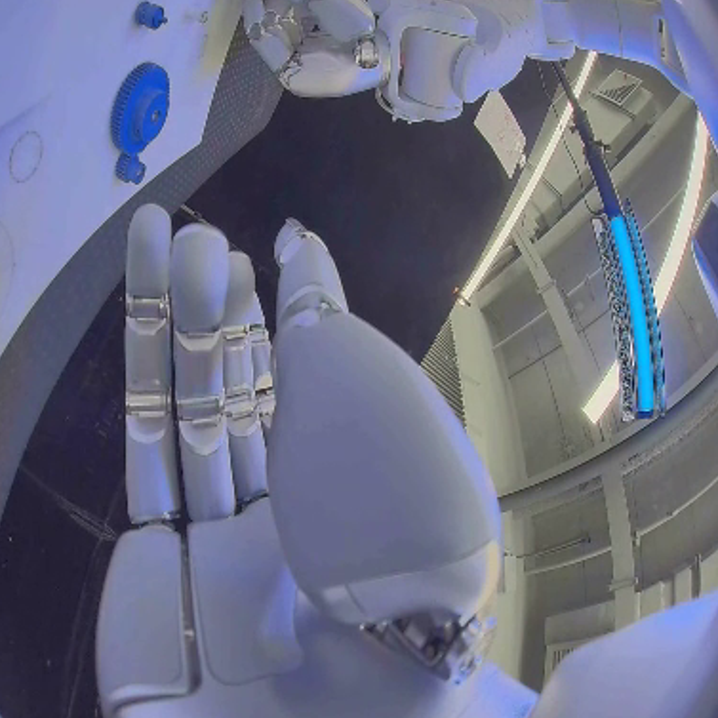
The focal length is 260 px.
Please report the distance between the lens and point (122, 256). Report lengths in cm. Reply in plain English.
It's 19.3 centimetres away.

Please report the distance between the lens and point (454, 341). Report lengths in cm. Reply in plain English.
It's 228.4 centimetres away.

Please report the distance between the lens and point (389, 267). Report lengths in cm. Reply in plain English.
It's 110.9 centimetres away.

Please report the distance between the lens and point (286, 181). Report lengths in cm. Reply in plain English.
It's 86.8 centimetres away.

